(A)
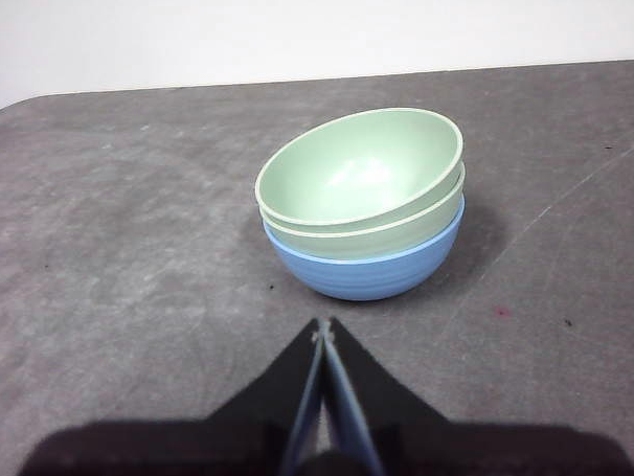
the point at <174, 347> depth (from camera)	31.2 centimeters
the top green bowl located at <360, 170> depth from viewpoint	37.3 centimeters
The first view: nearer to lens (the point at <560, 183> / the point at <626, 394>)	The point at <626, 394>
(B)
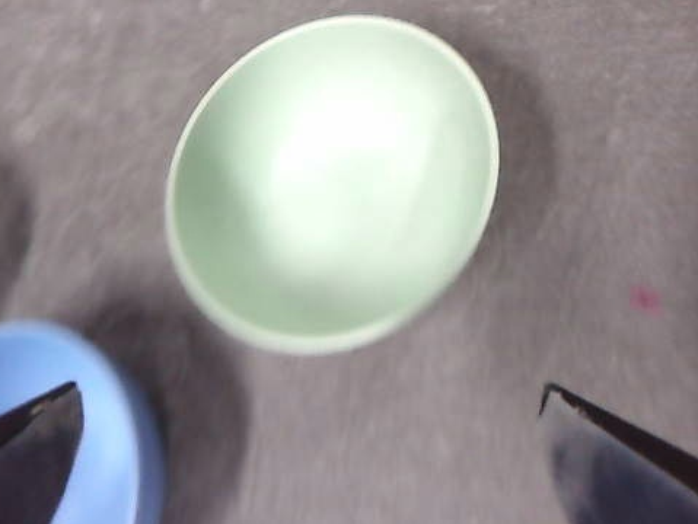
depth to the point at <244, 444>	29.5 centimeters
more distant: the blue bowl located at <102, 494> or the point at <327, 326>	The blue bowl located at <102, 494>
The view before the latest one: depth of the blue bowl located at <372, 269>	27.4 centimeters
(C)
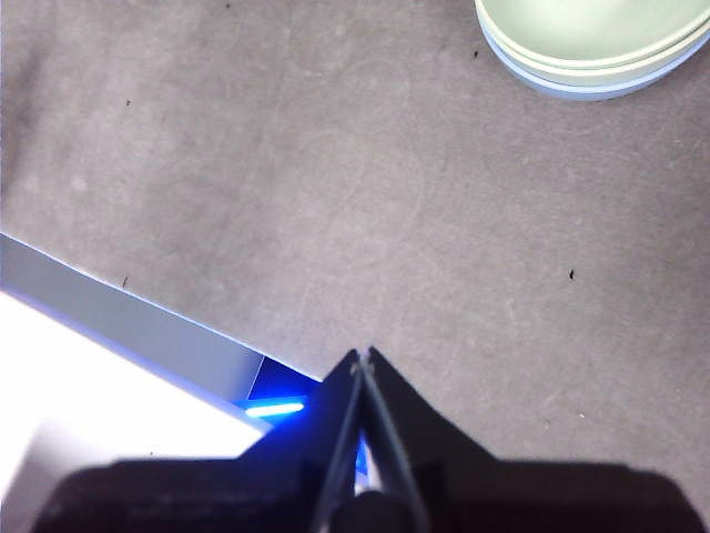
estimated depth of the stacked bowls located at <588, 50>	31.6 centimeters
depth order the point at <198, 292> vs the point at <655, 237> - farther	The point at <198, 292>
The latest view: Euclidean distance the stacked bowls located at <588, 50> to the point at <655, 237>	12.4 centimeters
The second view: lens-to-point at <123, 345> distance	32.9 centimeters
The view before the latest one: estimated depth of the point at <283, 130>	31.2 centimeters
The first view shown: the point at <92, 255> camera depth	42.5 centimeters
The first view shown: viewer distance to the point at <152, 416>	26.9 centimeters
